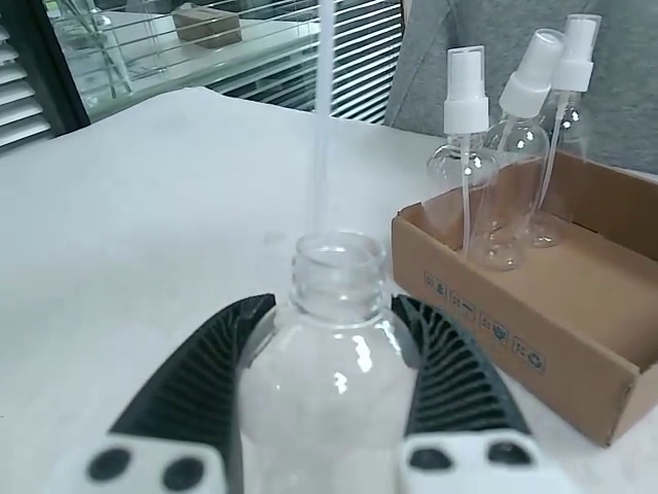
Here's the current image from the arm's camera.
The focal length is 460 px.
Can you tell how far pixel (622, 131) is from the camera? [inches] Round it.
15 in
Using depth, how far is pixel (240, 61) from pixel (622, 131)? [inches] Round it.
29 in
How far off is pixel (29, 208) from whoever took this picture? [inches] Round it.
18 in
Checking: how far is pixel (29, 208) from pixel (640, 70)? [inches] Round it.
22 in
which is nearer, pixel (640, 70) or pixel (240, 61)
Pixel (640, 70)
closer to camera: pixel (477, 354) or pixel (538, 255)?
Pixel (477, 354)
